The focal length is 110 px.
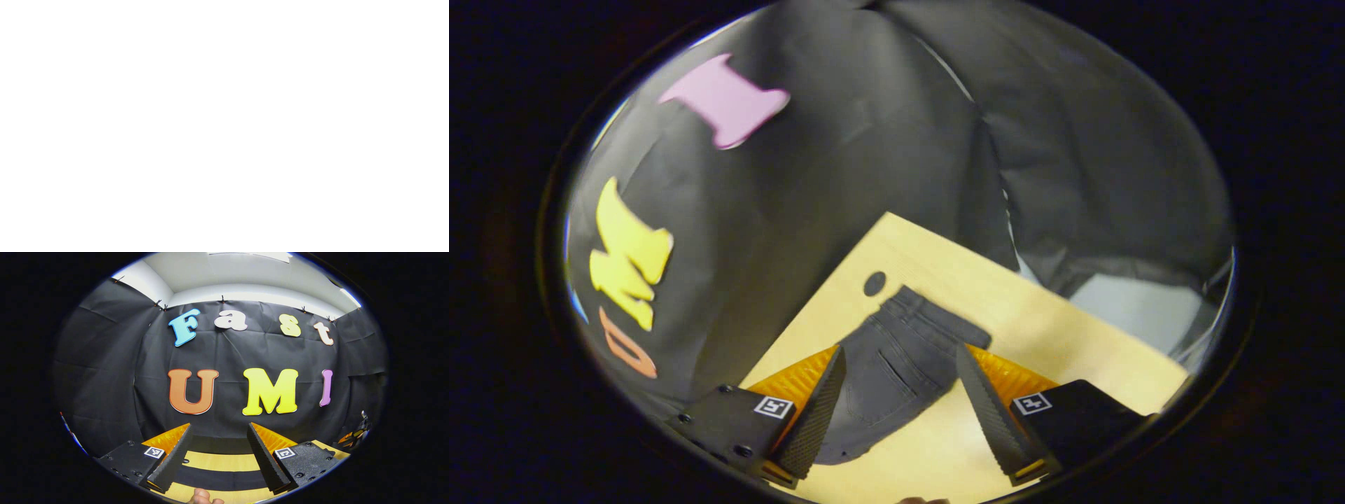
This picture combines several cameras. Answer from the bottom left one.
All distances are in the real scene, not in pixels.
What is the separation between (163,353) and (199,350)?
0.225m

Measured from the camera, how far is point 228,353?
0.560 metres

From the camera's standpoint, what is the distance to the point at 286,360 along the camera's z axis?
523 mm

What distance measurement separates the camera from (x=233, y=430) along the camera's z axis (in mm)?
496

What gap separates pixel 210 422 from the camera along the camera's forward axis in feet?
1.661

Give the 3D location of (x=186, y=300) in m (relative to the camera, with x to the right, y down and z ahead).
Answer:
(-0.293, -0.719, 0.646)

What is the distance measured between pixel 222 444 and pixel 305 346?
2.579 feet

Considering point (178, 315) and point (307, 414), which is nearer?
point (307, 414)

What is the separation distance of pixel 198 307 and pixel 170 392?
0.672m

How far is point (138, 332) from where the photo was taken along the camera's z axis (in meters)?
0.509

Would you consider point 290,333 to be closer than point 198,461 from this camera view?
No

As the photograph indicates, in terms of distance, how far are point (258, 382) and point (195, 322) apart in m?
0.545

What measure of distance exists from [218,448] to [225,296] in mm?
1118

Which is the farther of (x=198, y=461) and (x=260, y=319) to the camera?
(x=260, y=319)

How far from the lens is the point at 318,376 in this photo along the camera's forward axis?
485 millimetres

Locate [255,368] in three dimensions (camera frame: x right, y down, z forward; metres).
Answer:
(0.157, -0.065, 0.533)

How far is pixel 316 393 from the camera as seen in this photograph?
484mm

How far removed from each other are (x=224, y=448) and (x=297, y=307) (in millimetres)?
1221

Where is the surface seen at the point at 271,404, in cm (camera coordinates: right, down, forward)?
(23.7, 14.2, 49.9)

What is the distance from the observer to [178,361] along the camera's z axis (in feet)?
1.865

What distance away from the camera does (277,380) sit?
51.2 cm
